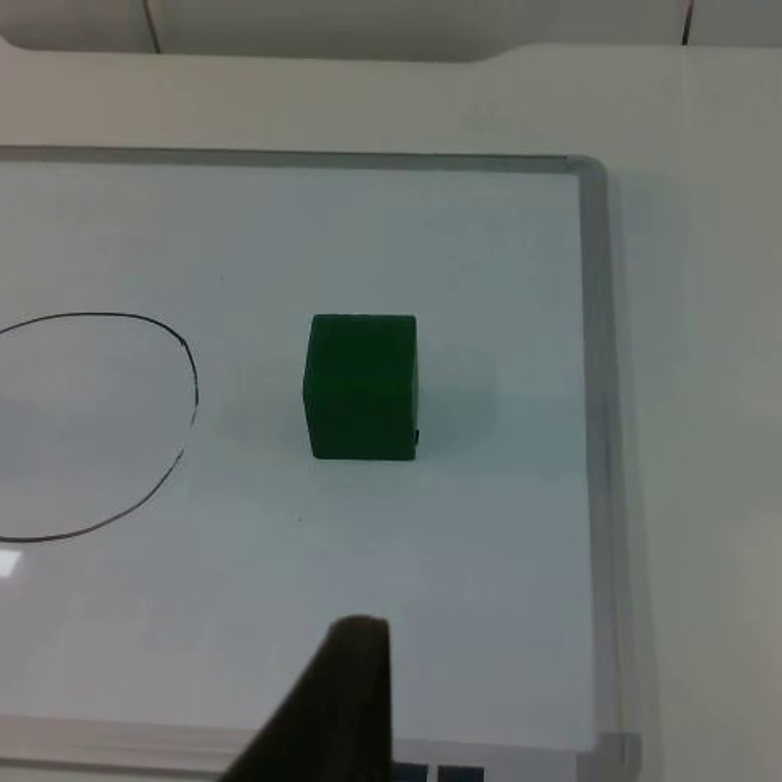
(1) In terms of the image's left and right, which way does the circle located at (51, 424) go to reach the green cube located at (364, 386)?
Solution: Right.
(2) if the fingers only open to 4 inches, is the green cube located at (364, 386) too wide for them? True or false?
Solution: False.
